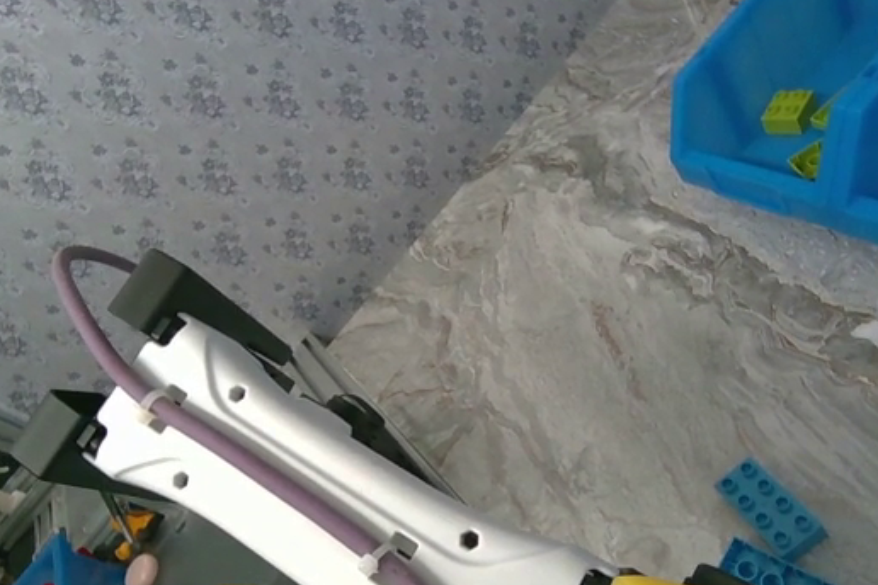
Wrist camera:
<question>Would pulling the small blue brick at pixel x=786, y=524 to the left bring it closer to the centre of the photo?</question>
<answer>Yes</answer>
<question>Looking at this photo's reflection in a mirror, which side of the picture is the small blue brick at pixel x=786, y=524 on, left or right?</question>
<answer>Left</answer>
